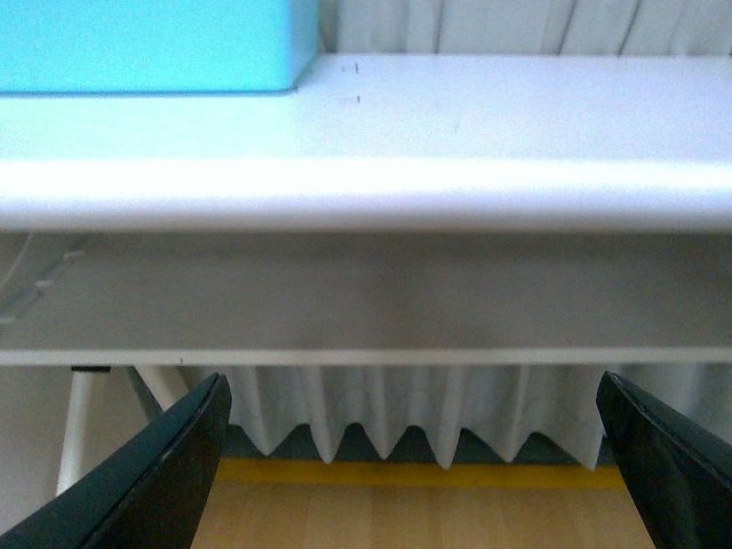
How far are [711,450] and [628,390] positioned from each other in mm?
18

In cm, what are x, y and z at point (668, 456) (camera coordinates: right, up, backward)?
(5.3, -3.1, -7.8)

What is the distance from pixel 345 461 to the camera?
33.99 inches

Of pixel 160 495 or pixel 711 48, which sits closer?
pixel 160 495

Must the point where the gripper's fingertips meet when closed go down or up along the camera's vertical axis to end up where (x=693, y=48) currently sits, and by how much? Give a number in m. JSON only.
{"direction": "up", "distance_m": 0.283}

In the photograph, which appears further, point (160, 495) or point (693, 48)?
point (693, 48)

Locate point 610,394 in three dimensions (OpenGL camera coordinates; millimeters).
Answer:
(51, -24, -95)

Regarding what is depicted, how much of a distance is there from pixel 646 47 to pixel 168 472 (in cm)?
64.3

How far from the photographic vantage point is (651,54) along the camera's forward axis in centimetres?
52.1

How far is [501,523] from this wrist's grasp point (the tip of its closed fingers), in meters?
0.824

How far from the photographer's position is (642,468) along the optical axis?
85 mm

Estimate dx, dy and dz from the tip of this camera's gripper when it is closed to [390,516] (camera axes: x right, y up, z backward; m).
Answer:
(0.035, -0.393, -0.697)

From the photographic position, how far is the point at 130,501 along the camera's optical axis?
65mm

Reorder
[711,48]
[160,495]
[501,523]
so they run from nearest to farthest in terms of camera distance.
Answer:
[160,495]
[711,48]
[501,523]

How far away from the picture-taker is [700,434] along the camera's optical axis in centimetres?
7.7

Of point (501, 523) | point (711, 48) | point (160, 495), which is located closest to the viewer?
point (160, 495)

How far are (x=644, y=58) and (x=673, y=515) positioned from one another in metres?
0.560

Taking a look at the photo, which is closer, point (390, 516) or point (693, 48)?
point (693, 48)

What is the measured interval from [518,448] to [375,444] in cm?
26.4

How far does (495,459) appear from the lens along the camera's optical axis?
2.815 ft

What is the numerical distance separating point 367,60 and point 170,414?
483mm

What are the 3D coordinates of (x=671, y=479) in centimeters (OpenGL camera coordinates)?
(5.3, -3.4, -7.8)

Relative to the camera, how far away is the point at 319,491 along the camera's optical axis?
32.79 inches

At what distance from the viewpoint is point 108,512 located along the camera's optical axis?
0.062m

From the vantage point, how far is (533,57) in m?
0.499

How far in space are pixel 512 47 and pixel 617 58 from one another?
0.110 metres

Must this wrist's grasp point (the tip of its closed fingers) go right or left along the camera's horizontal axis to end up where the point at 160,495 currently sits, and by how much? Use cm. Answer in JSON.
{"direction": "left", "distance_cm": 4.2}
